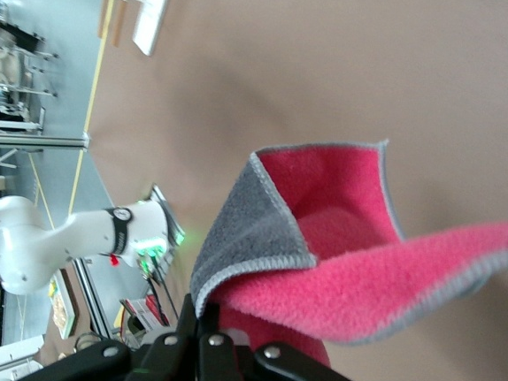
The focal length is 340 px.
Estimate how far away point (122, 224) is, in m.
0.862
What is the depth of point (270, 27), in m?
0.623
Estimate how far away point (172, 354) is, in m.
0.110
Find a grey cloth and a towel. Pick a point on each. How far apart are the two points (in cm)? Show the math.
Grey cloth: at (255, 235), depth ≈ 14.6 cm
Towel: at (306, 262), depth ≈ 12.8 cm
Gap in the image plane ≈ 1.9 cm
Depth gap = 14.6 - 12.8 = 1.8 cm
Straight-line distance = sqrt(gap in the image plane^2 + depth gap^2) = sqrt(1.9^2 + 1.8^2) = 2.6 cm
